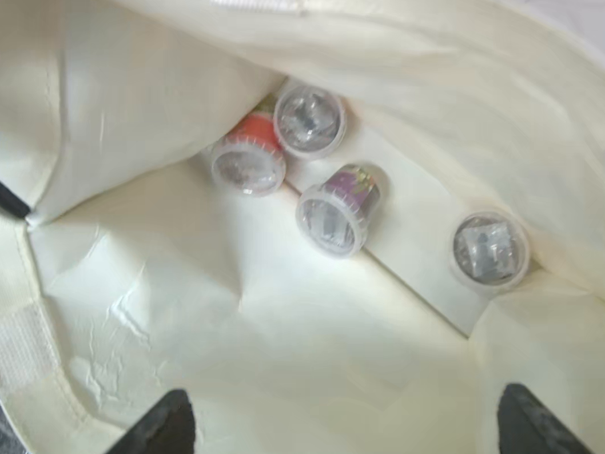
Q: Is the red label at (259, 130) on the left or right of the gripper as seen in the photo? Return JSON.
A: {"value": "left"}
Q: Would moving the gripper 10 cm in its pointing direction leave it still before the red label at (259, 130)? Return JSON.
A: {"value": true}
